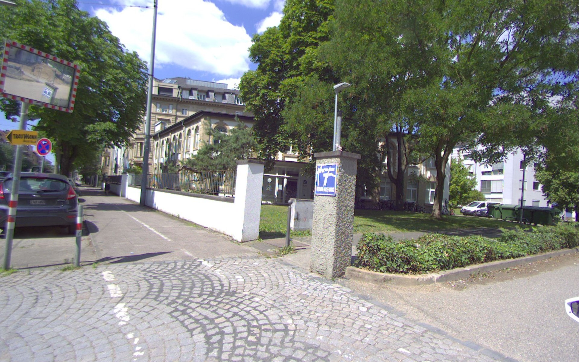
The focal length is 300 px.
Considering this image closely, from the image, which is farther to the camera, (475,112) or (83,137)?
(83,137)

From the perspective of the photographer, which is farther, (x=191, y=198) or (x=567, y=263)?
(x=191, y=198)

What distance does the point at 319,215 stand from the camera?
4.85 m

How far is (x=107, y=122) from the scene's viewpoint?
2339 centimetres

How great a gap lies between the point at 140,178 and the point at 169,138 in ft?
71.3

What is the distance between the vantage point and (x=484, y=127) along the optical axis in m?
10.7

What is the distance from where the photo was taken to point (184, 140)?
3146 centimetres

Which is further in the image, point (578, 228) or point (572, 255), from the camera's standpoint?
point (578, 228)

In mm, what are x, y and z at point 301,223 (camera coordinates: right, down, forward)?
(278, 1157, 8942)

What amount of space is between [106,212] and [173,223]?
389 cm

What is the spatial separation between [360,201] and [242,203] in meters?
22.4

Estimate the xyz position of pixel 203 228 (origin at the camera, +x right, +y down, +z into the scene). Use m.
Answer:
(-2.58, 1.27, 8.68)

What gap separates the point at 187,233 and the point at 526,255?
28.2ft

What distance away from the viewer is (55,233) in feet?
23.8

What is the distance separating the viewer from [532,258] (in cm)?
738

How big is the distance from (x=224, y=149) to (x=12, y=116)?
71.0 feet

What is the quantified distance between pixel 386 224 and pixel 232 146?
12760mm

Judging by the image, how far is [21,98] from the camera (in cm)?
416

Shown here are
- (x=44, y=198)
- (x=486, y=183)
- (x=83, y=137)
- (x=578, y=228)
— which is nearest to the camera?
(x=44, y=198)

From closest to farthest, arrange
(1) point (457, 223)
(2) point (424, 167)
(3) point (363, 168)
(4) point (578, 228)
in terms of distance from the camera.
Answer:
1. (4) point (578, 228)
2. (1) point (457, 223)
3. (3) point (363, 168)
4. (2) point (424, 167)

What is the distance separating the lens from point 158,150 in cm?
4060

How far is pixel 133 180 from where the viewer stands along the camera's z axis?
20.5 metres

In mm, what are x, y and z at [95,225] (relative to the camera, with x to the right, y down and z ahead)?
(-5502, 1147, 8327)
